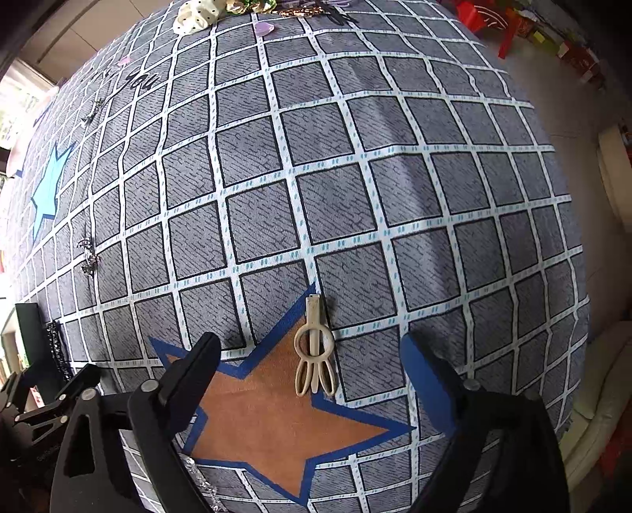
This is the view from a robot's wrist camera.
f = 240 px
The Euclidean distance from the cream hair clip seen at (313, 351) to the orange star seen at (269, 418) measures 5.3 cm.
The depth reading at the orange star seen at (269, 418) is 12.2 cm.
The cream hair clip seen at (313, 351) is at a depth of 11.8 cm.
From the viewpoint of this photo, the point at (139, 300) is 12.7 cm away.
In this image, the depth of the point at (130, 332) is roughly 12.8 cm.
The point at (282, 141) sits 12.4 cm from the camera.
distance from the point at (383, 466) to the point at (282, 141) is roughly 21.4 cm
